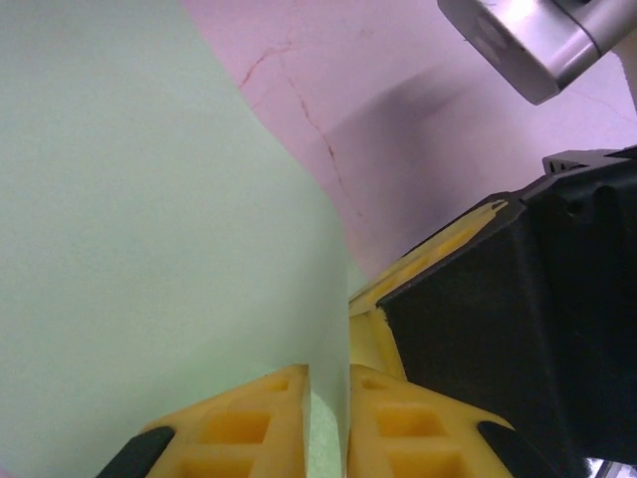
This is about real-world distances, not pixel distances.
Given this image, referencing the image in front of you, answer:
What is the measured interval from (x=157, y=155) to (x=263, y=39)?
48mm

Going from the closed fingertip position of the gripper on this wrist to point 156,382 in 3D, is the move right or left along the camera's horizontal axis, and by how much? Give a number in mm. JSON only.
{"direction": "left", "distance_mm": 43}

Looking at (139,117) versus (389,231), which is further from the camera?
(389,231)

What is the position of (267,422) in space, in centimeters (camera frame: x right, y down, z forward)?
(-0.9, 3.3, 7.0)

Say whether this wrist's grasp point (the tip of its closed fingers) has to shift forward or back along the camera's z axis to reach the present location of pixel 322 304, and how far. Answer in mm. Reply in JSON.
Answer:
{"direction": "forward", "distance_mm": 32}

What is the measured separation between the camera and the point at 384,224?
14.0 cm

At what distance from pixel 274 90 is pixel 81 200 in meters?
0.061

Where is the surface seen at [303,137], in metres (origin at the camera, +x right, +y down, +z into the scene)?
(-0.005, -0.031, 0.123)

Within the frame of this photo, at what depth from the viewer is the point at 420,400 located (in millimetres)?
72

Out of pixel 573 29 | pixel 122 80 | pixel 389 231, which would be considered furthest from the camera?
pixel 389 231

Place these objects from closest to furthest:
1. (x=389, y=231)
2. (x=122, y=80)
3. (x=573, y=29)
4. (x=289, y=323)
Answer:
(x=573, y=29), (x=122, y=80), (x=289, y=323), (x=389, y=231)

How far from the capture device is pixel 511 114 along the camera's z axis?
0.179 metres

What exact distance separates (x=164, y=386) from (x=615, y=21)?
0.415 feet

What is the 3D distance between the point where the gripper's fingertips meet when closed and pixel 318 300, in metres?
0.035

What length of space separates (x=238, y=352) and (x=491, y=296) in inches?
2.75

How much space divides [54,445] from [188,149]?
77 millimetres

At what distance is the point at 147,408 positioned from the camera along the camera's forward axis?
99 millimetres

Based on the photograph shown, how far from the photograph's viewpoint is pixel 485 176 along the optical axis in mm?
169

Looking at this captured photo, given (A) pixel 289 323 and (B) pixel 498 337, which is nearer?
(B) pixel 498 337

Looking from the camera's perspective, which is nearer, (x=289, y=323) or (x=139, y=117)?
(x=139, y=117)

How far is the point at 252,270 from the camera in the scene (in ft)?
0.374

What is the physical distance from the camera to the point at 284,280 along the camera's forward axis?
11.9 centimetres

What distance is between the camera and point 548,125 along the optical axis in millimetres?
196

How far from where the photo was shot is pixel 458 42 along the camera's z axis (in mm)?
161

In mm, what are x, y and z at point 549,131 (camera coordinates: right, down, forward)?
(117, -54, 196)

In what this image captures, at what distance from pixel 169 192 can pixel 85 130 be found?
0.93 inches

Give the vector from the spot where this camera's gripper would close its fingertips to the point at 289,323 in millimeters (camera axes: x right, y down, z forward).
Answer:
(-11, -9, 27)
